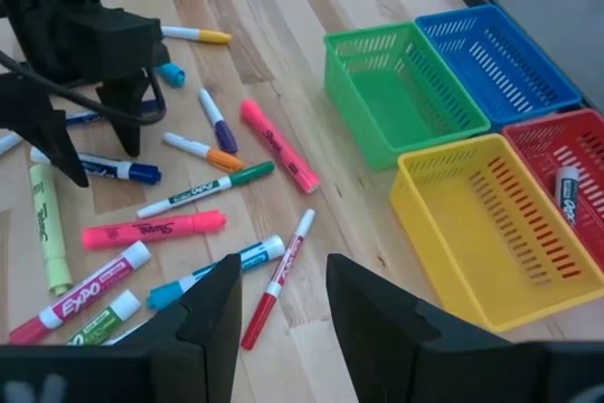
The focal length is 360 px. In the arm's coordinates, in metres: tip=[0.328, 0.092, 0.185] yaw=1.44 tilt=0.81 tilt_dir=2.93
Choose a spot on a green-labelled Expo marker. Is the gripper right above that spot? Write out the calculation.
Green-labelled Expo marker: at (237, 179)
Going straight down, the gripper lands at: (240, 335)
Offset right in the picture ≈ -0.004 m
Offset up in the picture ≈ 0.140 m
Picture right, in the arm's axes = (cos(yaw), sin(yaw)) = (cos(1.44), sin(1.44)) = (0.130, 0.991)
Picture up, in the arm's axes = (-sin(yaw), cos(yaw)) = (-0.991, 0.130)
Move = offset right × picture right + offset up × picture up = -0.004 × (0.130, 0.991) + 0.140 × (-0.991, 0.130) = (-0.139, 0.014) m
Target = tip + move = (0.328, 0.092) + (-0.139, 0.014) = (0.189, 0.106) m
Distance to move = √((-0.139)² + 0.014²) = 0.140 m
Lined up (within 0.02 m)? 0.140 ≥ 0.02, so no
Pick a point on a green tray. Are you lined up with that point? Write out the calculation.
Green tray: at (406, 105)
Going straight down, the gripper lands at: (240, 335)
Offset right in the picture ≈ 0.188 m
Offset up in the picture ≈ 0.249 m
Picture right, in the arm's axes = (cos(yaw), sin(yaw)) = (cos(1.44), sin(1.44)) = (0.130, 0.991)
Picture up, in the arm's axes = (-sin(yaw), cos(yaw)) = (-0.991, 0.130)
Move = offset right × picture right + offset up × picture up = 0.188 × (0.130, 0.991) + 0.249 × (-0.991, 0.130) = (-0.222, 0.219) m
Target = tip + move = (0.328, 0.092) + (-0.222, 0.219) = (0.106, 0.311) m
Distance to move = √((-0.222)² + 0.219²) = 0.312 m
Lined up (within 0.02 m)? 0.312 ≥ 0.02, so no
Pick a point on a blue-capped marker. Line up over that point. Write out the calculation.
Blue-capped marker: at (120, 169)
Going straight down, the gripper lands at: (240, 335)
Offset right in the picture ≈ -0.114 m
Offset up in the picture ≈ 0.144 m
Picture right, in the arm's axes = (cos(yaw), sin(yaw)) = (cos(1.44), sin(1.44)) = (0.130, 0.991)
Picture up, in the arm's axes = (-sin(yaw), cos(yaw)) = (-0.991, 0.130)
Move = offset right × picture right + offset up × picture up = -0.114 × (0.130, 0.991) + 0.144 × (-0.991, 0.130) = (-0.158, -0.094) m
Target = tip + move = (0.328, 0.092) + (-0.158, -0.094) = (0.170, -0.002) m
Distance to move = √((-0.158)² + (-0.094)²) = 0.184 m
Lined up to begin with (within 0.02 m)? 0.184 ≥ 0.02, so no
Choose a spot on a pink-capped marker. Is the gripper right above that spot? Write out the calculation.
Pink-capped marker: at (32, 330)
Going straight down, the gripper lands at: (240, 335)
Offset right in the picture ≈ -0.156 m
Offset up in the picture ≈ 0.001 m
Picture right, in the arm's axes = (cos(yaw), sin(yaw)) = (cos(1.44), sin(1.44)) = (0.130, 0.991)
Picture up, in the arm's axes = (-sin(yaw), cos(yaw)) = (-0.991, 0.130)
Move = offset right × picture right + offset up × picture up = -0.156 × (0.130, 0.991) + 0.001 × (-0.991, 0.130) = (-0.021, -0.154) m
Target = tip + move = (0.328, 0.092) + (-0.021, -0.154) = (0.307, -0.062) m
Distance to move = √((-0.021)² + (-0.154)²) = 0.155 m
Lined up (within 0.02 m)? 0.155 ≥ 0.02, so no
